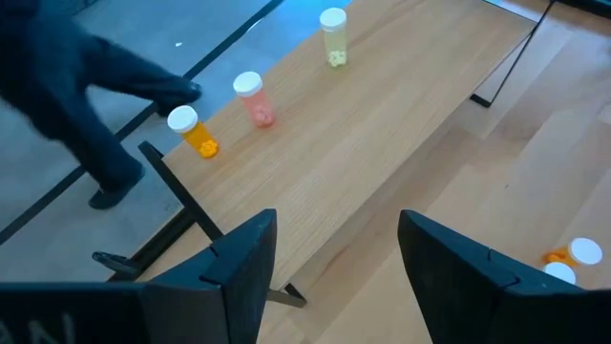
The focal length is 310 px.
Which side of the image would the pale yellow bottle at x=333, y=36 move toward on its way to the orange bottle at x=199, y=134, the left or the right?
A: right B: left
B
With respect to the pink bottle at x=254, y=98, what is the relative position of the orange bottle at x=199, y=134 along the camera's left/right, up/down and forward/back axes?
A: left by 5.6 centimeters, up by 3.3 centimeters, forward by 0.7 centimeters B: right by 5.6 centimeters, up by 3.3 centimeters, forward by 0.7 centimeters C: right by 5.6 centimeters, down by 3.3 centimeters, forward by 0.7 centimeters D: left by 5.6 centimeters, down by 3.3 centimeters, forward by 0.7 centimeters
D
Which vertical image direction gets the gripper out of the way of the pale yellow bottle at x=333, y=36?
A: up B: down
B
